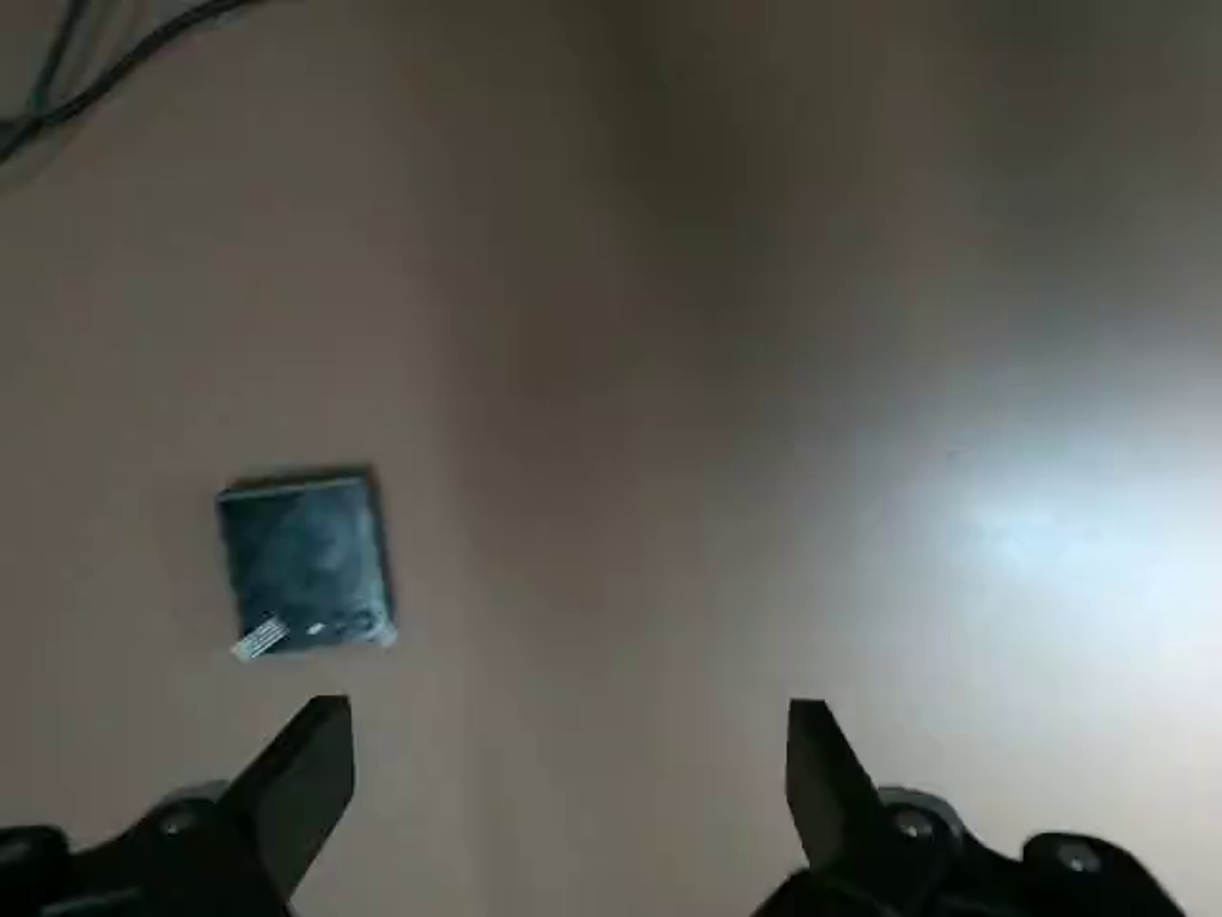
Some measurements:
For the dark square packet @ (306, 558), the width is 76 mm.
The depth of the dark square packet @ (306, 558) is 372 mm.
